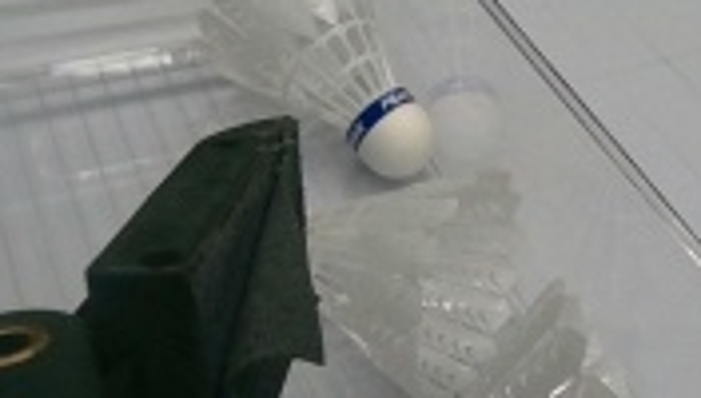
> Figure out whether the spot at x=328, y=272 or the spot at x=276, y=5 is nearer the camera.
spot at x=328, y=272
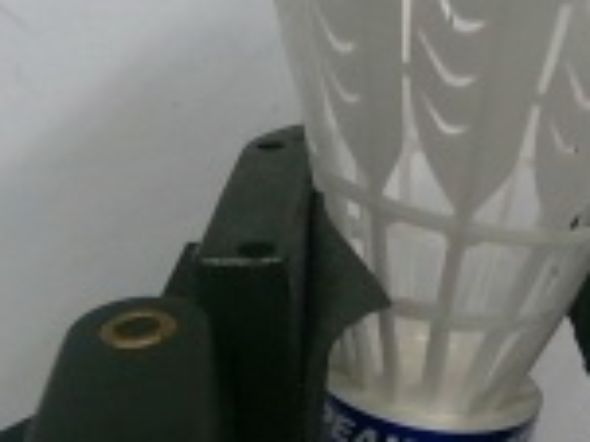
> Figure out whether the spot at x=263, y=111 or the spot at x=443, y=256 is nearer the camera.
spot at x=443, y=256
